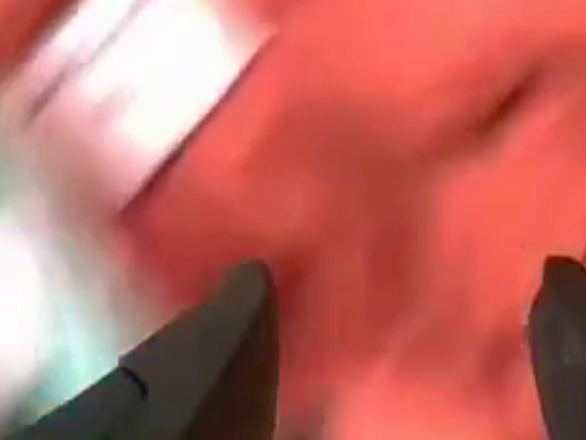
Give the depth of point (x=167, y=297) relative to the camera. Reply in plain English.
The z-distance from the camera to point (x=167, y=297) is 17.5 cm.
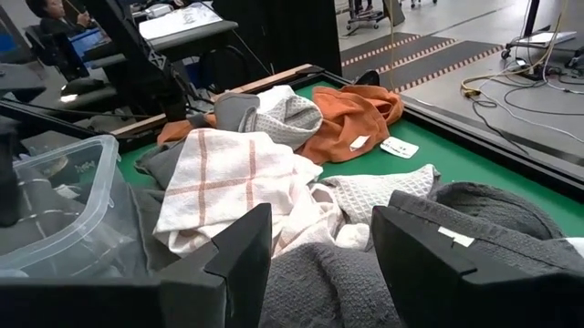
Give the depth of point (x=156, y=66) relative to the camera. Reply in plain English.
The z-distance from the camera to point (x=156, y=66) is 57.1 cm.
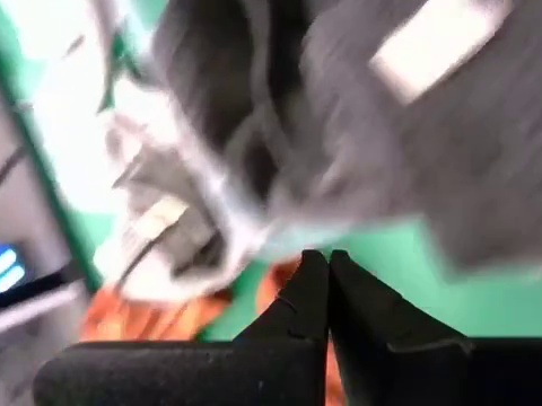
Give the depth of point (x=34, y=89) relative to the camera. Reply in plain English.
The z-distance from the camera to point (x=34, y=89) is 53.4 cm.
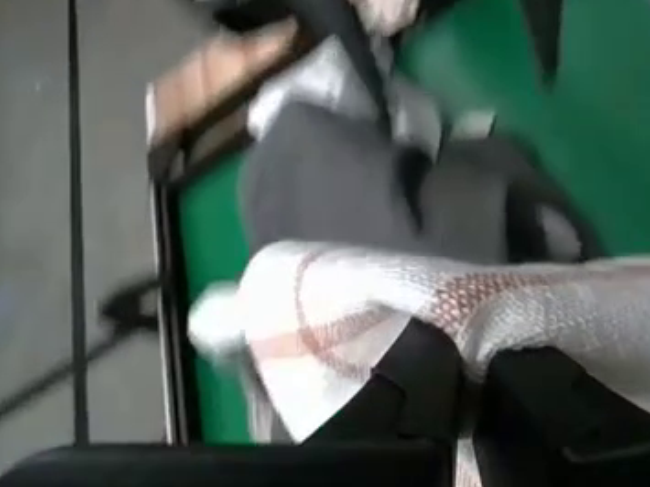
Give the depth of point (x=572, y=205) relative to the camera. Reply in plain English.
The z-distance from the camera to point (x=572, y=205) is 39.1 cm.
